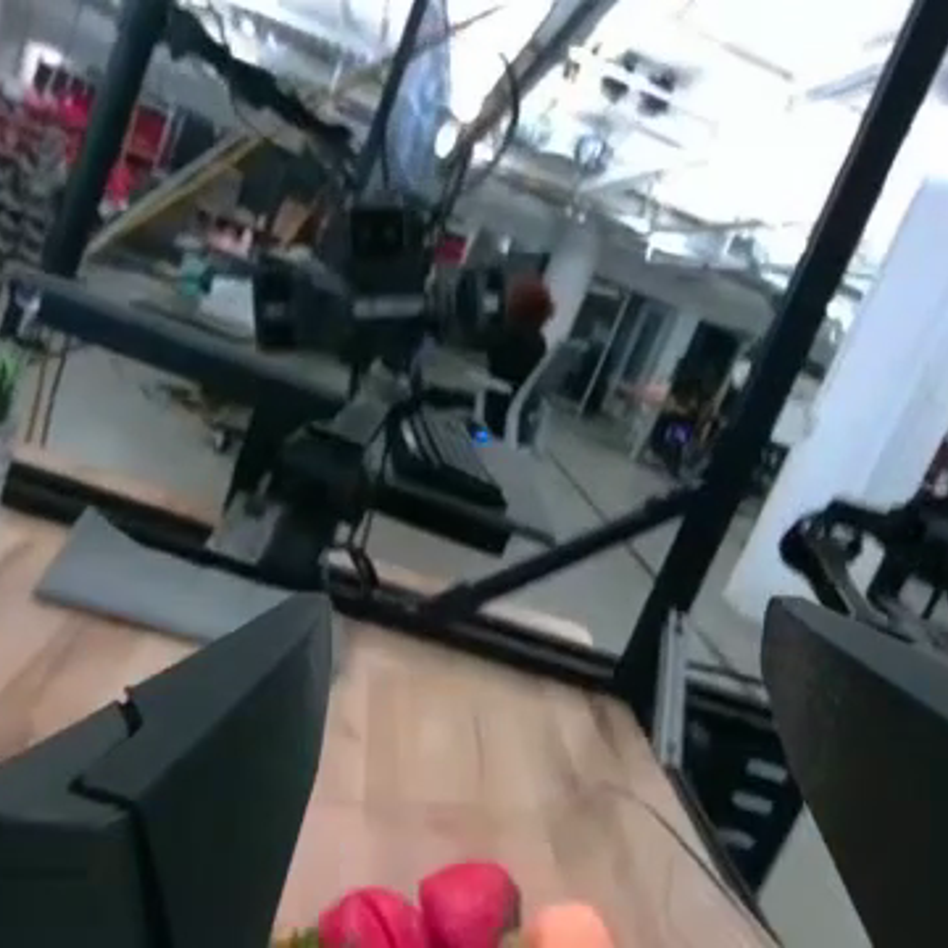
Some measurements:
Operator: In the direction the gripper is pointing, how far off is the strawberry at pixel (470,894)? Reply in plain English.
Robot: Looks like 0.204m.
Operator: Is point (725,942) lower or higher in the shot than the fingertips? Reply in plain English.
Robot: In the shot, point (725,942) appears lower than the fingertips.
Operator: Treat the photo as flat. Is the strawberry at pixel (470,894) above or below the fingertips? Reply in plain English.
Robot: In the photo, the strawberry at pixel (470,894) is below the fingertips.
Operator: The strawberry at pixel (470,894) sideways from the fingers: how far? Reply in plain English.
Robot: 0.012m left, more or less.
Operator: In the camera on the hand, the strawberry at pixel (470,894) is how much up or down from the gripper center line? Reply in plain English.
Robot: Should be 0.253m down.
